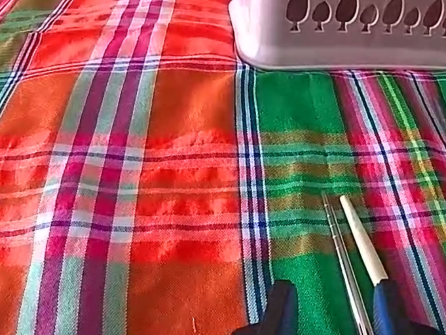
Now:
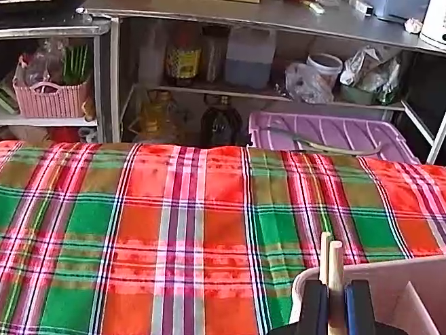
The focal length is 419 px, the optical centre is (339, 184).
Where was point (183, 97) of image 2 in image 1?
out of view
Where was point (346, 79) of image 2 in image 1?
out of view
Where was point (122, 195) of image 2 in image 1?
out of view
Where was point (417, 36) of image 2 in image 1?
out of view
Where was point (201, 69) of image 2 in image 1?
out of view
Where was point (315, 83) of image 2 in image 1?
out of view
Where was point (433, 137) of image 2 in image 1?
out of view
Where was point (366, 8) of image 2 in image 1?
out of view
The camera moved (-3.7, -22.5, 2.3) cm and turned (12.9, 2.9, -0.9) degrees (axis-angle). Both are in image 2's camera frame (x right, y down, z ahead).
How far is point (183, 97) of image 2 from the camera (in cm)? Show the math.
Same point in image 1: out of view, so can't triangulate
Estimated depth ≈ 136.5 cm
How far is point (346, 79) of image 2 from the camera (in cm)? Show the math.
Same point in image 1: out of view, so can't triangulate
Estimated depth ≈ 143.6 cm
